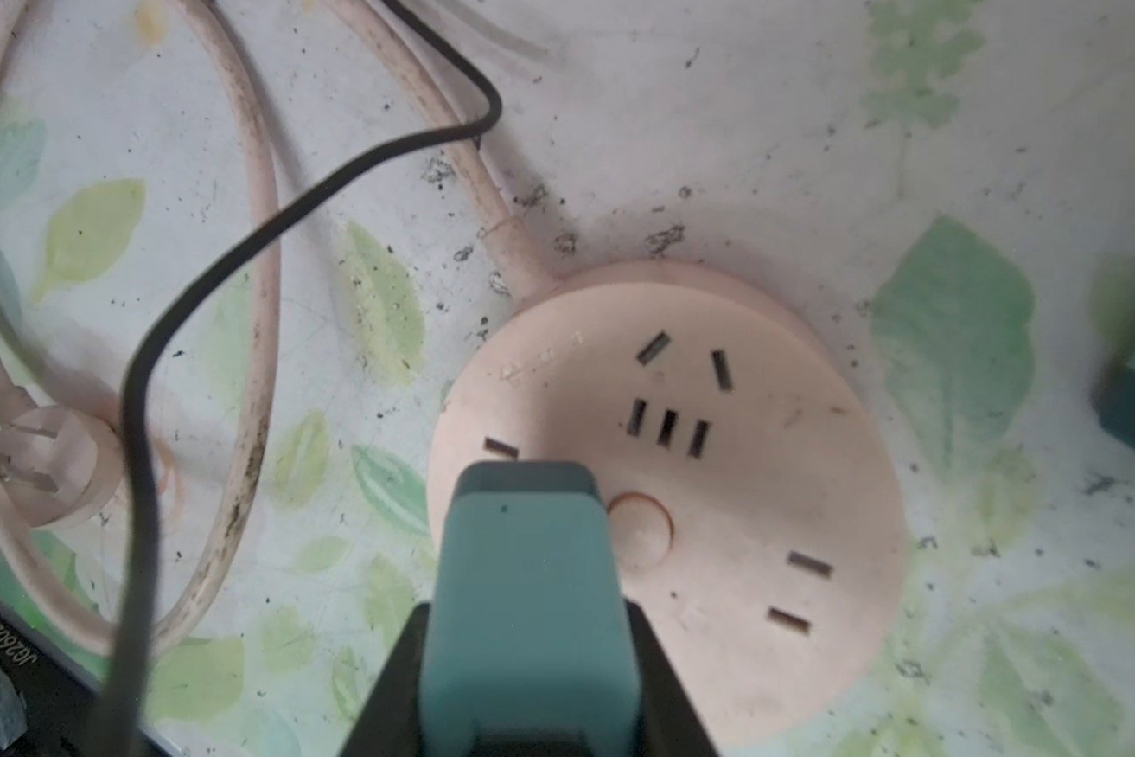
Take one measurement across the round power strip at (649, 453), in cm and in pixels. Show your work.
Real size ≈ 9.4 cm
Opposite edges: (488, 341), (890, 621)
Apparent size = √((890 − 488)² + (621 − 341)²) = 490 px
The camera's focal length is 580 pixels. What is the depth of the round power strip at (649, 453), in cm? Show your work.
Depth = focal length × real size / apparent size = 580 × 9.4 / 490 = 11.1 cm
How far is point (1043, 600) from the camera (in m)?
0.13
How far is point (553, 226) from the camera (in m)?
0.15
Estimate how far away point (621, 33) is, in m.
0.13
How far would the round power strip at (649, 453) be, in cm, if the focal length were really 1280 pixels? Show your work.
Depth = focal length × real size / apparent size = 1280 × 9.4 / 490 = 24.6 cm
